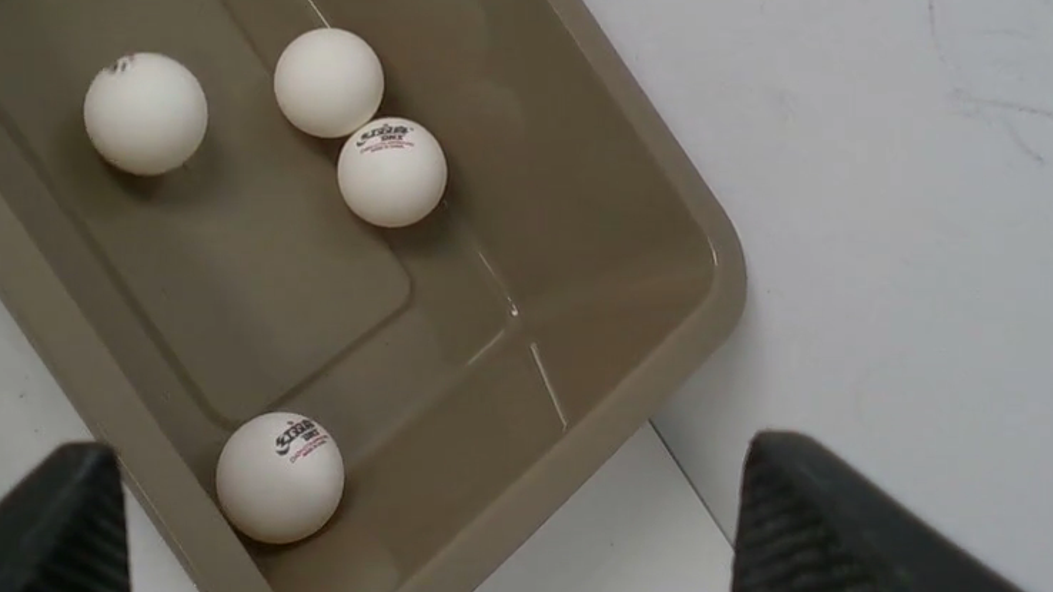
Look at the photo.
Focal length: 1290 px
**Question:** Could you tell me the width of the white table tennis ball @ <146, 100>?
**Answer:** 4.0 centimetres

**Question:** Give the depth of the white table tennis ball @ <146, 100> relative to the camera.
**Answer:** 41.6 centimetres

